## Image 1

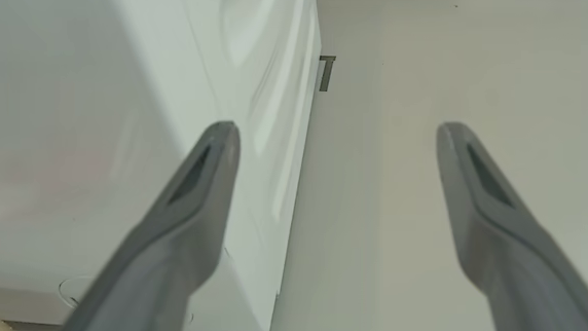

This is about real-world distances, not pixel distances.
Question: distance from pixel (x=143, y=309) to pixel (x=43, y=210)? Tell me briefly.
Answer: Close to 12.0 in.

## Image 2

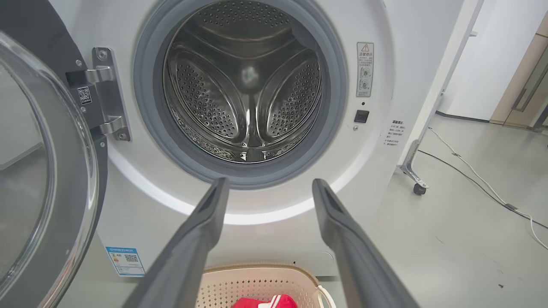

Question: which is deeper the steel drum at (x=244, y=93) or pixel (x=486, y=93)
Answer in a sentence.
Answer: The more distant is pixel (x=486, y=93).

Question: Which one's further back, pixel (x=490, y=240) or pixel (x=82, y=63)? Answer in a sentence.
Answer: It would be pixel (x=490, y=240).

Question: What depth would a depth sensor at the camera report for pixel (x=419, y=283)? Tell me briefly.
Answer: Close to 24.2 in.

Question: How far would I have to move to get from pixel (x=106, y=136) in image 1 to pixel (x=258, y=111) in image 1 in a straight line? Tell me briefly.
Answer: Approximately 6.4 in.

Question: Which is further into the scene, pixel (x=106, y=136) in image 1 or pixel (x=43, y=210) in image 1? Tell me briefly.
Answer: pixel (x=43, y=210) in image 1

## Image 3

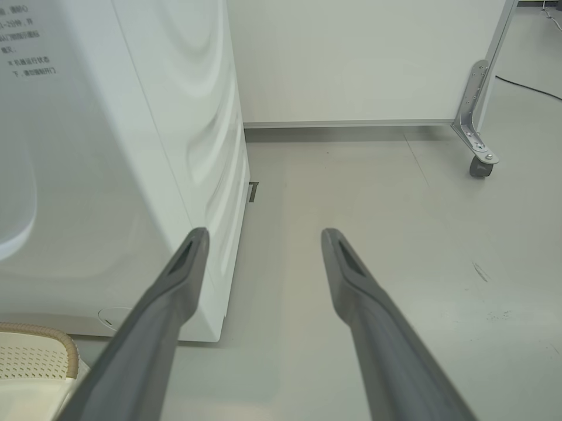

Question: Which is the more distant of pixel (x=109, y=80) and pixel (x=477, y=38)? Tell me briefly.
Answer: Pixel (x=477, y=38), by depth.

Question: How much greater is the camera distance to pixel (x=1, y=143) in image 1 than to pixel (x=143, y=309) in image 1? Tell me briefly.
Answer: Just about 8.6 in.

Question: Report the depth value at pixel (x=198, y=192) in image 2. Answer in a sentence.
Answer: It's roughly 16.0 in from the lens.

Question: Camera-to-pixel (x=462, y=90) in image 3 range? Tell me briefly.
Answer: About 31.3 in from the camera.

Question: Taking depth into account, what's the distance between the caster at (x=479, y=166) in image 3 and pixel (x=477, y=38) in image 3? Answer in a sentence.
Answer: They're about 11.5 in apart.

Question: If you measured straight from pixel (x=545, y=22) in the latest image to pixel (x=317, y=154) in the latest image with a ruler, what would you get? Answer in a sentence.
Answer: I get 87.5 in.

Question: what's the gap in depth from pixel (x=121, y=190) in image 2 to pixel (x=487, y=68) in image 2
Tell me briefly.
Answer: By about 82.5 in.

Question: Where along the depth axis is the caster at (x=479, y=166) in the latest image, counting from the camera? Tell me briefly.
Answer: 29.6 in or so.

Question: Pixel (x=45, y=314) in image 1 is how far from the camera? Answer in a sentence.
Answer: I'd say 18.7 in.

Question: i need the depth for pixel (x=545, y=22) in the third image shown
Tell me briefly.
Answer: Looks like 78.6 in.

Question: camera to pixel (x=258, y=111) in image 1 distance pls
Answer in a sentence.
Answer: That's 16.5 in.

